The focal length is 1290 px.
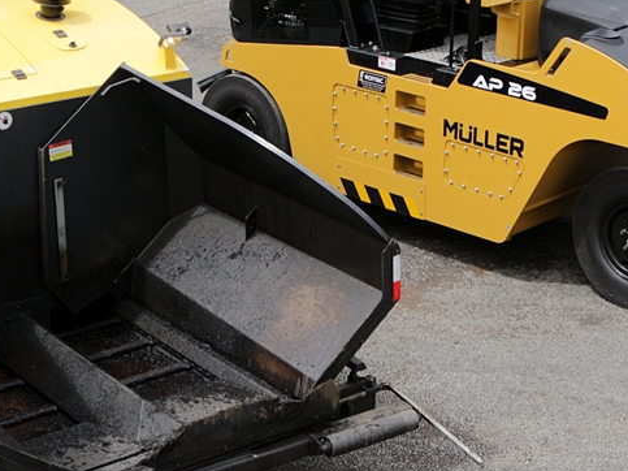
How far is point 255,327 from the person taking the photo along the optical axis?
19.0ft

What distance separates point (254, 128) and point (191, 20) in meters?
5.52

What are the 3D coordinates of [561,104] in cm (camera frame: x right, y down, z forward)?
(142, -75, 734)

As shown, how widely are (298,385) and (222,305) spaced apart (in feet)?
2.07

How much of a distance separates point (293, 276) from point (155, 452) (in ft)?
3.74

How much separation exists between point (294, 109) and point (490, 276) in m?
1.77

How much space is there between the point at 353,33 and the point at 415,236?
4.78 feet

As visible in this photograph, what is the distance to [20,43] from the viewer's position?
20.0 ft

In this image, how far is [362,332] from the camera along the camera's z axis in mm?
5251

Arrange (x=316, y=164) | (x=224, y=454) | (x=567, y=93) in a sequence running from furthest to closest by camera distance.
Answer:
(x=316, y=164)
(x=567, y=93)
(x=224, y=454)

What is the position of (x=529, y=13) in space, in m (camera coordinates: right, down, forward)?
(1.32, -1.35, 7.78)

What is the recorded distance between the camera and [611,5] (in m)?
7.71

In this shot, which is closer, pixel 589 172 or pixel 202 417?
pixel 202 417

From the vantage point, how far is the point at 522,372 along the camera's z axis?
6.85 m

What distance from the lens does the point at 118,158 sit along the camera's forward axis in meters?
6.08

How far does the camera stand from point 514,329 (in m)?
7.35

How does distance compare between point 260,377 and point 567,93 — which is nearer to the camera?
point 260,377

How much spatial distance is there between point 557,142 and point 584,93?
339 millimetres

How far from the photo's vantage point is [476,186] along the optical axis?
7.85 metres

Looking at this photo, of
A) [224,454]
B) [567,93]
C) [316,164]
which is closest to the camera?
[224,454]

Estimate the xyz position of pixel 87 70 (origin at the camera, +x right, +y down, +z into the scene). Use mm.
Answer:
(-1059, -771, 6019)

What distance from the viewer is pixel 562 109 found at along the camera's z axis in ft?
24.1

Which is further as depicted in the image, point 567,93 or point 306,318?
point 567,93
